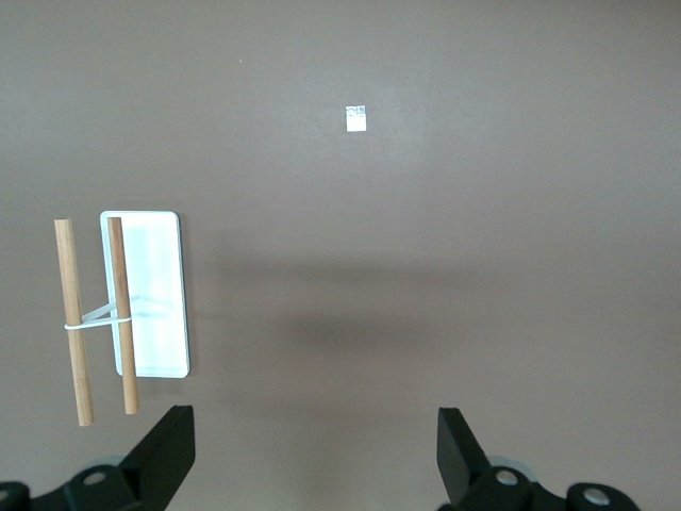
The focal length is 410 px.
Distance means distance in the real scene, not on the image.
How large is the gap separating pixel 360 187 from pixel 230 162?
17.6cm

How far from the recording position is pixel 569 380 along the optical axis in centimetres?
58.2

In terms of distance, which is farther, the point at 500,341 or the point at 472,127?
the point at 500,341

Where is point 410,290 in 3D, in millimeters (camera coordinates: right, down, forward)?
(91, 41, 569)

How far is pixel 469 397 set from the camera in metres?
0.594

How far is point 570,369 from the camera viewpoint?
0.579m

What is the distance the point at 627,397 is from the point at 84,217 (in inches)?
31.80

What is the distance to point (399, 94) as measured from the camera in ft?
1.711

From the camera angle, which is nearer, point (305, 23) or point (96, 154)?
point (305, 23)

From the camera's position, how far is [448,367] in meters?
0.587

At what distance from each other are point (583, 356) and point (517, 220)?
0.217 metres

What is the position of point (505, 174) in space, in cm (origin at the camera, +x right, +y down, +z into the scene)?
(21.0, -11.2, 53.4)

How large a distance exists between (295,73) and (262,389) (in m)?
0.439

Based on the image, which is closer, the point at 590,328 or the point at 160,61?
the point at 160,61

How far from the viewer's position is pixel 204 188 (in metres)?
0.556

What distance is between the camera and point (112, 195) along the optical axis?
56.3cm

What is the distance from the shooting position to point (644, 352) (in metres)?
0.569

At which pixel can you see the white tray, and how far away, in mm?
(149, 298), 583 mm
